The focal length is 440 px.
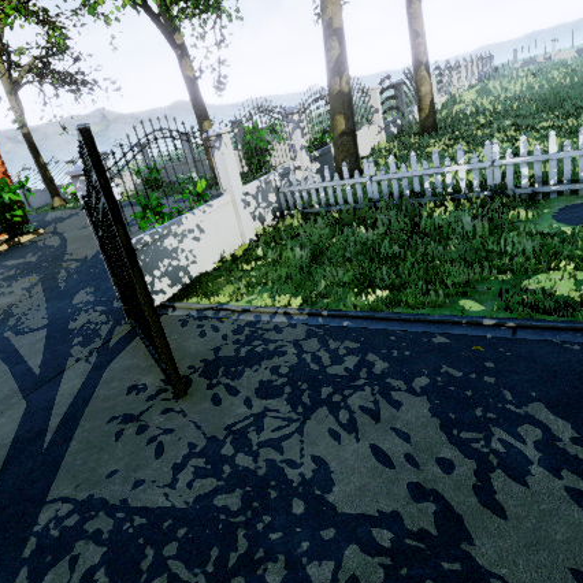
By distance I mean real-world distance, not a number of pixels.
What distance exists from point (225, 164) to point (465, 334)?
6.10m

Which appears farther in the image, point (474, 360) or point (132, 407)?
point (132, 407)

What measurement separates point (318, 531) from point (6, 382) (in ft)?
17.3

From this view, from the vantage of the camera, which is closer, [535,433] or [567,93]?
[535,433]

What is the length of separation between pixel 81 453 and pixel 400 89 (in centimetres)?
1909

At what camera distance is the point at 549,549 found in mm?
2707

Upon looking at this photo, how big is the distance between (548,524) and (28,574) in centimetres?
361

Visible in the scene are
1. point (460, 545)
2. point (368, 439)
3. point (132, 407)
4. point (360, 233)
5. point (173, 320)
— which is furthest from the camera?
point (360, 233)

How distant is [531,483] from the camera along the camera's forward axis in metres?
3.11

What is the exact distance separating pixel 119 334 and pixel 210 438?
3391 millimetres

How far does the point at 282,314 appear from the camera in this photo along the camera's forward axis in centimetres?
636

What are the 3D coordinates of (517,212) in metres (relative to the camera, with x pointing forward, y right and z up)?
(7.88, 4.02, 1.42)

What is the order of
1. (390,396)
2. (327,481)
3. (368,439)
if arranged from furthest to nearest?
(390,396) > (368,439) > (327,481)

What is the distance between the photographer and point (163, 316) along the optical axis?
722 centimetres

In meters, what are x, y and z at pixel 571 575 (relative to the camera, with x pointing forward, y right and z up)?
(2.56, 1.54, -1.56)

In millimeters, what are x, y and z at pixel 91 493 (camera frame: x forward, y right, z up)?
(3878, -1766, -1761)

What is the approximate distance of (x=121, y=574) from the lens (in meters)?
3.12

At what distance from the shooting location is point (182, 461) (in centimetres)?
400

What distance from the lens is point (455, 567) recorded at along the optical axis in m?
2.72

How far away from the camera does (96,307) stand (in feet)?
27.1

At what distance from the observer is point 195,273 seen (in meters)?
8.41

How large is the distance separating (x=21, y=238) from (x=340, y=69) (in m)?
14.3

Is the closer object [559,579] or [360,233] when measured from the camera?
[559,579]
